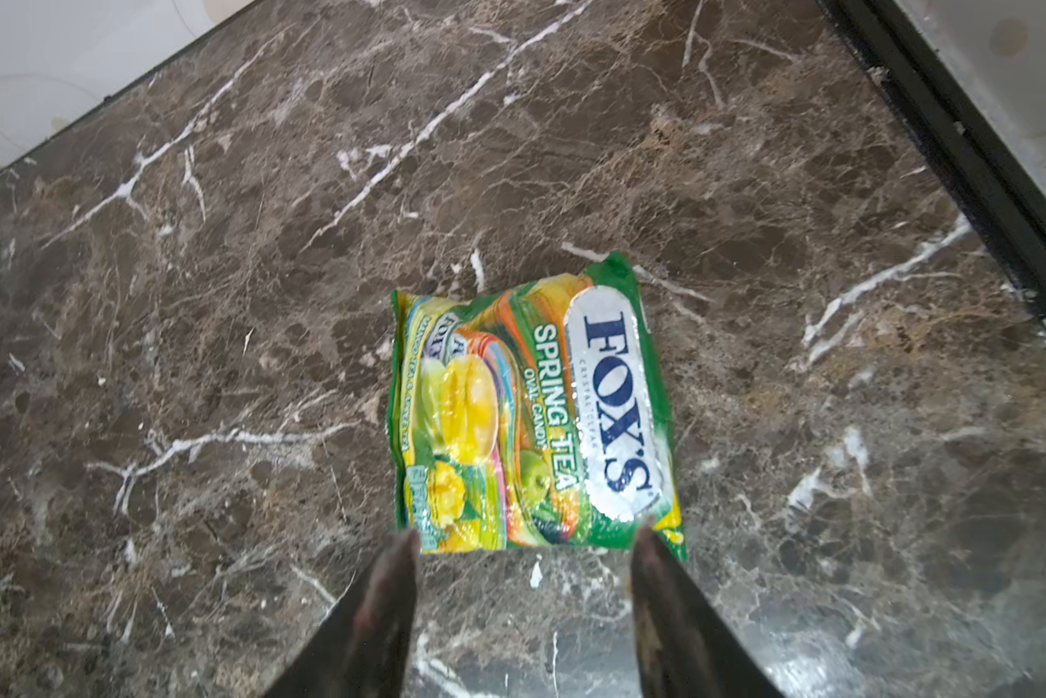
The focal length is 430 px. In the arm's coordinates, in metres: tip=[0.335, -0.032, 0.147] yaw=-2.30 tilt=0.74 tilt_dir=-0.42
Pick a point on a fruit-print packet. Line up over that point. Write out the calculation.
Fruit-print packet: at (529, 418)
Going straight down, the gripper lands at: (585, 489)
Offset right in the image: about -0.026 m
Offset up in the image: about 0.029 m
Image right, in the arm's axes = (cos(yaw), sin(yaw)) = (cos(-2.30), sin(-2.30)) = (-0.666, -0.746)
Image up, in the arm's axes = (-sin(yaw), cos(yaw)) = (0.746, -0.666)
Move = offset right * image right + offset up * image up = -0.026 * (-0.666, -0.746) + 0.029 * (0.746, -0.666) = (0.039, 0.000) m
New position = tip + move = (0.335, -0.032) + (0.039, 0.000) = (0.374, -0.032) m
Length of the move = sqrt(0.039^2 + 0.000^2) = 0.039 m
Lined up before the move (within 0.02 m)? 0.039 >= 0.02, so no
